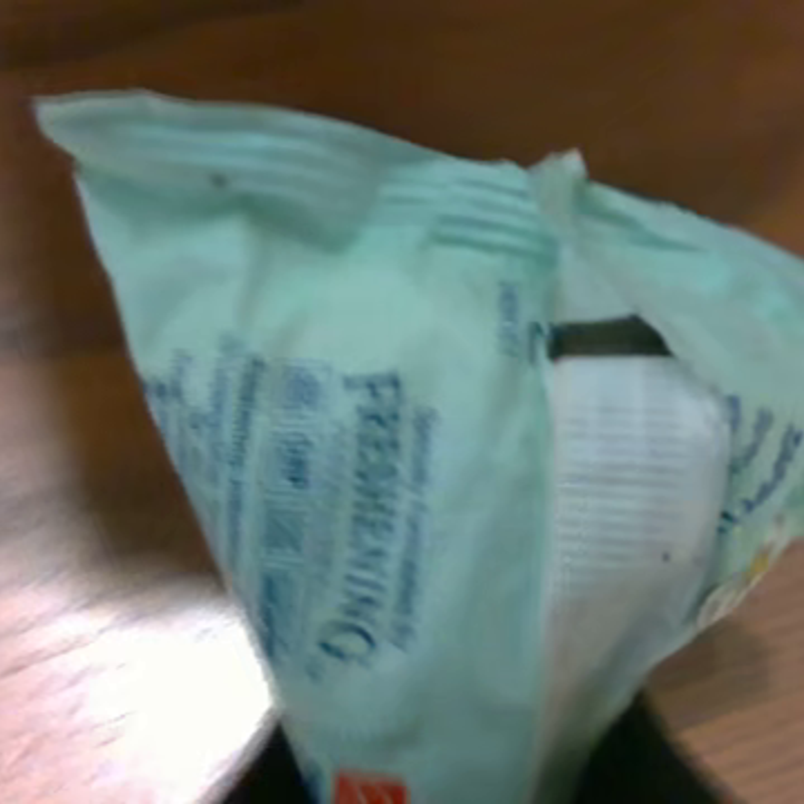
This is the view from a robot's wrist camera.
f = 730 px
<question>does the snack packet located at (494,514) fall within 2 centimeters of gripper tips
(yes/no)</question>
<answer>No</answer>
